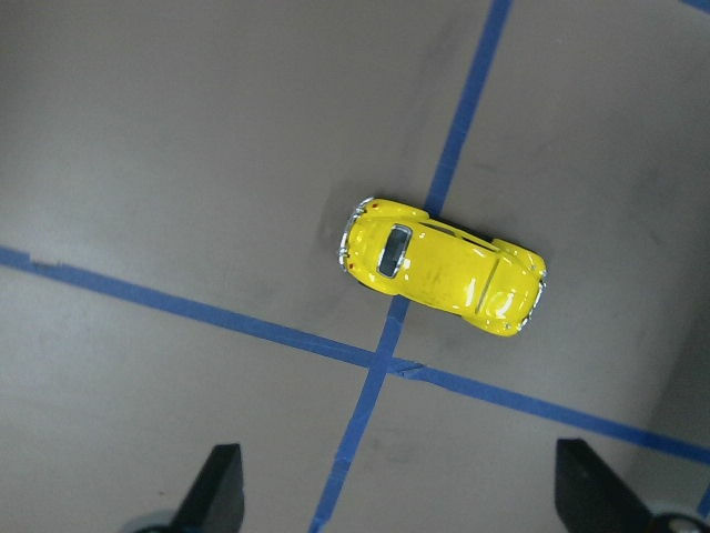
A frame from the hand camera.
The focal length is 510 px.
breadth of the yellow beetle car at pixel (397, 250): 4.0 cm
